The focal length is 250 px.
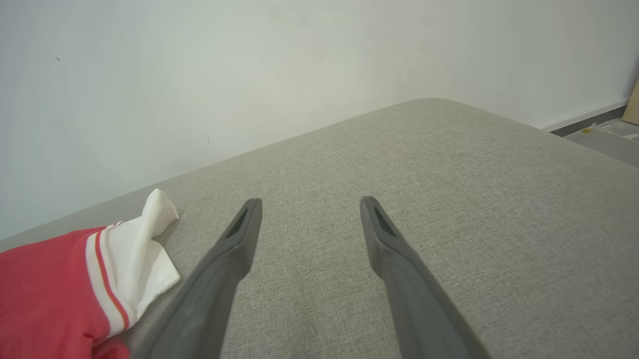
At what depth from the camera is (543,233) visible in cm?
16.6

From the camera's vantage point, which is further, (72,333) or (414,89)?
(414,89)

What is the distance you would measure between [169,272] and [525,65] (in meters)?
0.859

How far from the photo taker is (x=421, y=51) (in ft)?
1.777

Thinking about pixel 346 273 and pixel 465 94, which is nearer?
pixel 346 273

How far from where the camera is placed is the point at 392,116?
394 mm

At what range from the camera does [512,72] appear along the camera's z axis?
59.8cm

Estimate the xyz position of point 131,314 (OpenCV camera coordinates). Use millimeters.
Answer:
(-151, 91, 184)

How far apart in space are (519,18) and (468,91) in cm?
18.5

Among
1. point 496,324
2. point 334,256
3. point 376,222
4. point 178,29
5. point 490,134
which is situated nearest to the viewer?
point 376,222

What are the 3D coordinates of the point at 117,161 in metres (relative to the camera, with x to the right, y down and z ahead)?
(-0.472, -0.087, 0.540)

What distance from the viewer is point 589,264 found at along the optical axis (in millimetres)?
142

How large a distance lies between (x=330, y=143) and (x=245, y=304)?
0.822ft

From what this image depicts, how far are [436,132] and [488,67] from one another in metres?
0.446

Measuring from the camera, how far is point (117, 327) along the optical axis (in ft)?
0.565

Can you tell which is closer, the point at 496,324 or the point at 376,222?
the point at 376,222

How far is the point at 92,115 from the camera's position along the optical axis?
48.4 centimetres

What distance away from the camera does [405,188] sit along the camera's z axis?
0.764 feet

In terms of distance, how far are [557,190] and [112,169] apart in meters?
0.770

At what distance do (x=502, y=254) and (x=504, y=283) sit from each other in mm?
22

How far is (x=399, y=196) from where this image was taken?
227 millimetres

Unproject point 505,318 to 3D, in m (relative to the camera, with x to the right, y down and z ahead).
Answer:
(0.104, 0.068, 0.134)

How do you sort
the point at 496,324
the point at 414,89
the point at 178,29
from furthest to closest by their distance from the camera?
the point at 414,89
the point at 178,29
the point at 496,324
